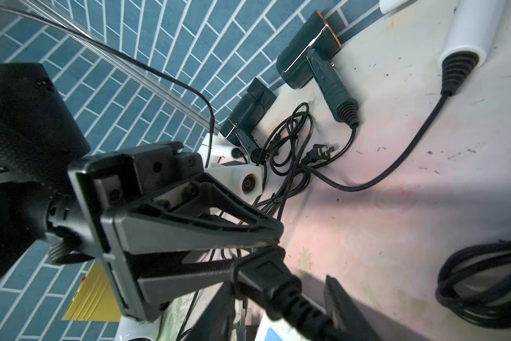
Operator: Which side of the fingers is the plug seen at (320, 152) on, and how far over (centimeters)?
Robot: Right by 5.8 cm.
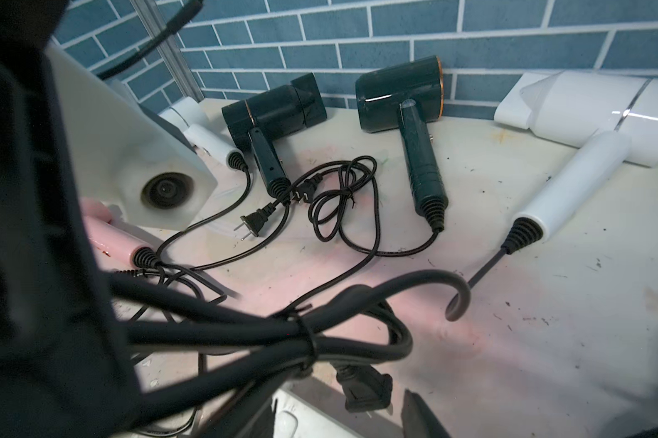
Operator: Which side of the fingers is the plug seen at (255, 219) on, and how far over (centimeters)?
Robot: Left by 8.7 cm.
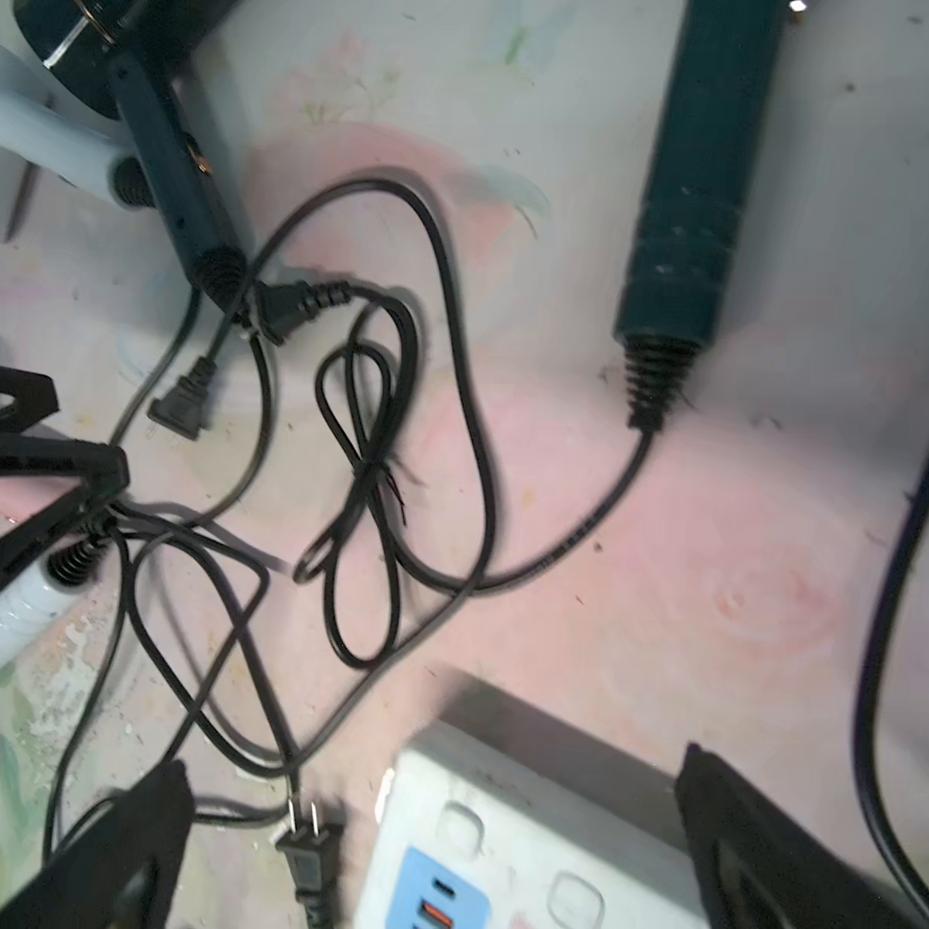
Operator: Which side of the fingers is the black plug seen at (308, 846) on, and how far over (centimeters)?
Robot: Left by 5.1 cm.
